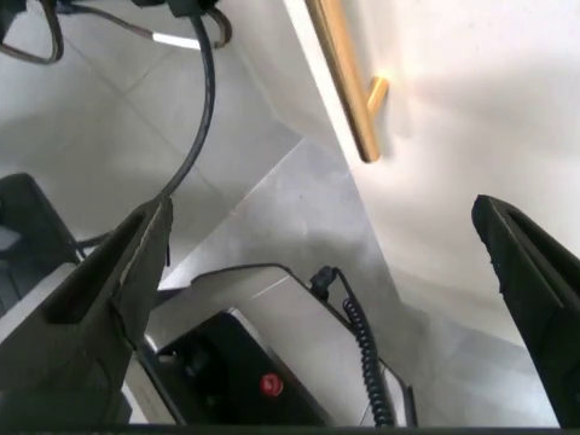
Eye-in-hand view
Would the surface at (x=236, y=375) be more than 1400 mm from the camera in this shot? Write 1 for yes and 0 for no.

0

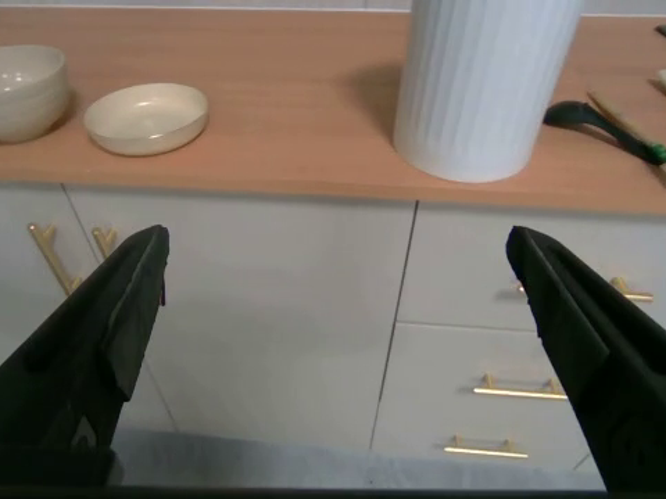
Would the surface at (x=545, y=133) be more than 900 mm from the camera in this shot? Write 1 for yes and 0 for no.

0

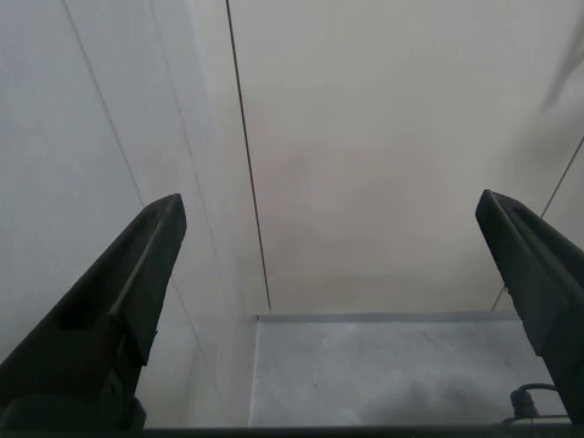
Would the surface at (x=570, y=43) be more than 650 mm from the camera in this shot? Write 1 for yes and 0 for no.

0

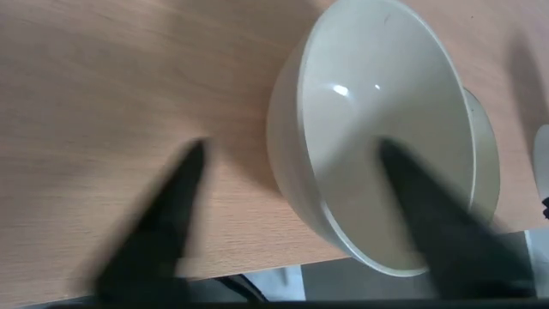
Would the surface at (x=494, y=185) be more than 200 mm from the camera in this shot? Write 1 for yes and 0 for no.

1

